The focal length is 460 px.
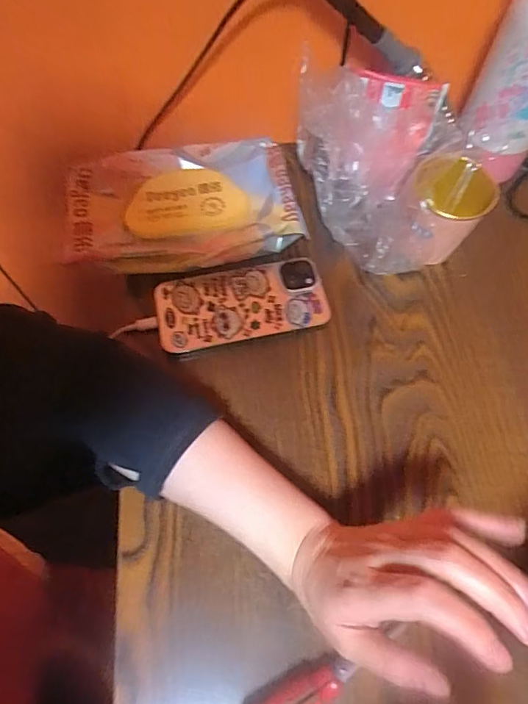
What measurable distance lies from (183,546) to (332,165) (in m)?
0.340

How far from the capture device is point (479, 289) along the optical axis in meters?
0.424

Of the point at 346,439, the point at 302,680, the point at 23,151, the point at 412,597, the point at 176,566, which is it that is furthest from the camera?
the point at 23,151

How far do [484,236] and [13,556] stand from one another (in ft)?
1.541

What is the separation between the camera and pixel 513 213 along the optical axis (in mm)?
461

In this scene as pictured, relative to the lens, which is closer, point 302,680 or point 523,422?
point 302,680

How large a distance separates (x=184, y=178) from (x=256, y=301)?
0.144m

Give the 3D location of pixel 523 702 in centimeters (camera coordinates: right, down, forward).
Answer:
(16.4, 22.2, 28.9)

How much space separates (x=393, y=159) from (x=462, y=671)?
1.318 ft

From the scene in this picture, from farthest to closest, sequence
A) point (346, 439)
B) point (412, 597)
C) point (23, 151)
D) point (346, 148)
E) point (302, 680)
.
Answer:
point (23, 151)
point (346, 148)
point (346, 439)
point (302, 680)
point (412, 597)

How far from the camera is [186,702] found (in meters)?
0.287

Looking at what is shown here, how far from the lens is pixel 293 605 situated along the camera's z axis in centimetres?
31.2

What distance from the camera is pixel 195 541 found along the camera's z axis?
330mm

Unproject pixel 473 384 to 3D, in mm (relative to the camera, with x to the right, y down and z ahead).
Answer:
(177, 28, 385)

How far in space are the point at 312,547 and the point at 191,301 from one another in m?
0.228

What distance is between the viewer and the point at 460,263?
1.431ft

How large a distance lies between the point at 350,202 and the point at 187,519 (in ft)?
1.004

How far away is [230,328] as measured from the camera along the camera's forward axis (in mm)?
396

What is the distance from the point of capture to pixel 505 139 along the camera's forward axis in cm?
41.9

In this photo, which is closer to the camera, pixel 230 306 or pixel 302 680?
pixel 302 680

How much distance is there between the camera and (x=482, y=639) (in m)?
0.185

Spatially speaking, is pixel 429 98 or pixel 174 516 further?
pixel 429 98

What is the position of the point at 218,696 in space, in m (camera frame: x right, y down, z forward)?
(-0.029, 0.218, 0.288)
